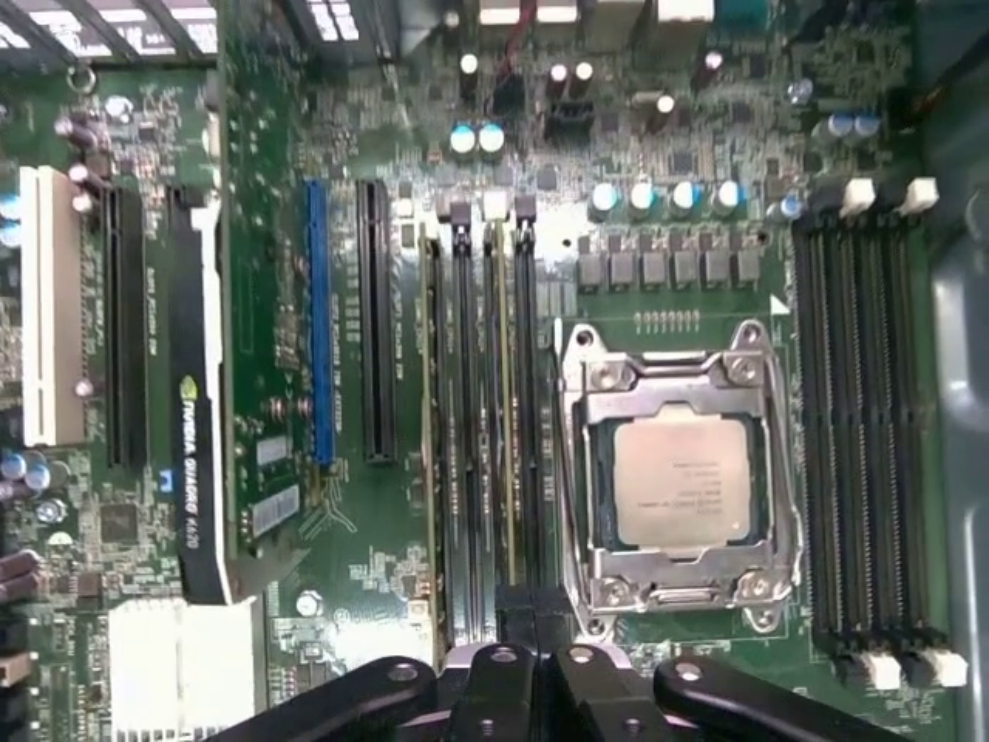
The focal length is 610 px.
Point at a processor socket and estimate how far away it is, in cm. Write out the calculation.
Position in the image: (680, 481)
Endpoints: (675, 352), (682, 609)
Apparent size = √((682 − 675)² + (609 − 352)²) = 257 px
Actual size ≈ 8.3 cm
Distance = focal length × actual size ÷ apparent size = 610 × 8.3 ÷ 257 = 19.7 cm
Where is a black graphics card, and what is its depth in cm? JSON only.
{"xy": [193, 435], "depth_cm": 13.1}
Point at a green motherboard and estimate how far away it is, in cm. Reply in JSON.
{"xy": [388, 620], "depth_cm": 19.9}
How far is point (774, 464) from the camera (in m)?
0.199
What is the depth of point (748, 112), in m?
0.206
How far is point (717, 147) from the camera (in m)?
0.206
